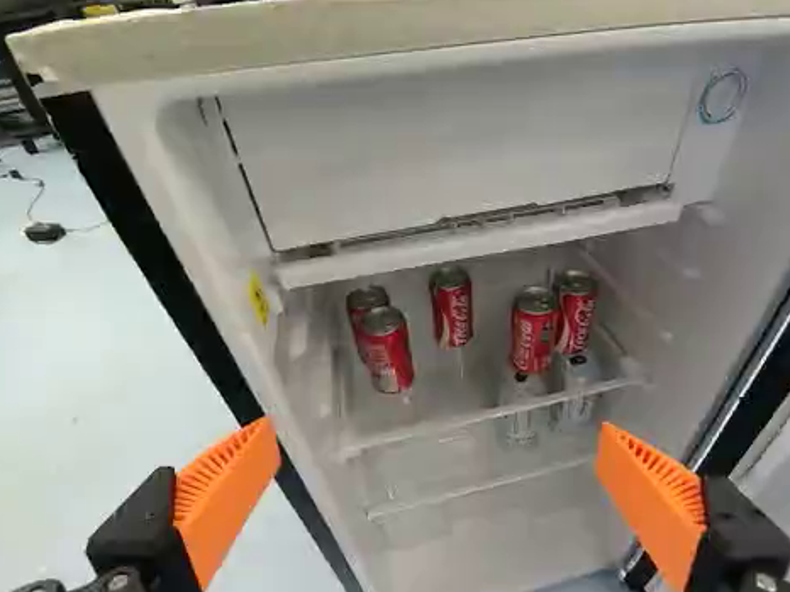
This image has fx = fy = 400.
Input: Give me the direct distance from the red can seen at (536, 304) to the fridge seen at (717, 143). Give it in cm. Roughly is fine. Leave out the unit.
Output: 23
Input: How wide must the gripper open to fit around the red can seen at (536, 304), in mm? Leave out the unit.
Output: 49
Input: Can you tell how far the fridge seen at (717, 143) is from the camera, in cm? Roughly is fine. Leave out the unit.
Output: 33
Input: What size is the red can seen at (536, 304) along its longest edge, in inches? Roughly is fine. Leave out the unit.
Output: 4
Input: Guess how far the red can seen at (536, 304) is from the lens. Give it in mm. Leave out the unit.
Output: 486
